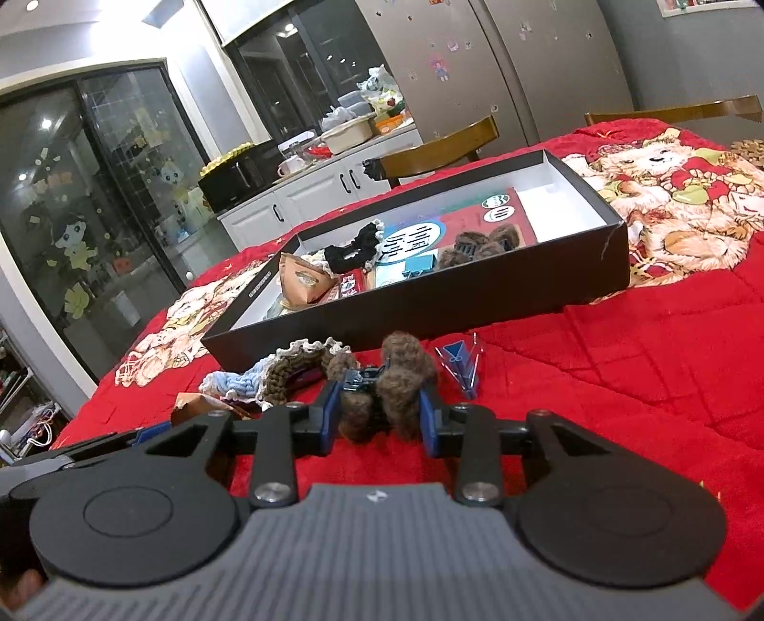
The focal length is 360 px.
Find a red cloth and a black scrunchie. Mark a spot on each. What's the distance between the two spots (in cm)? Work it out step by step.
Red cloth: pixel (659, 369), depth ≈ 12.1 cm
Black scrunchie: pixel (343, 259), depth ≈ 33.3 cm
Gap in the image plane ≈ 17.4 cm
Depth gap = 33.3 - 12.1 = 21.2 cm
Total distance = √(gap in the image plane² + depth gap²) = √(17.4² + 21.2²) = 27.4 cm
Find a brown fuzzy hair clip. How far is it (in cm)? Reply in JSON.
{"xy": [388, 406], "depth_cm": 13.4}
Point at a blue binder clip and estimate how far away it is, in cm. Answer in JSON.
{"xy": [460, 361], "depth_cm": 16.2}
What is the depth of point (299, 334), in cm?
24.3
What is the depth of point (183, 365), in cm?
36.1
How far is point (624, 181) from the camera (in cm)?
27.7
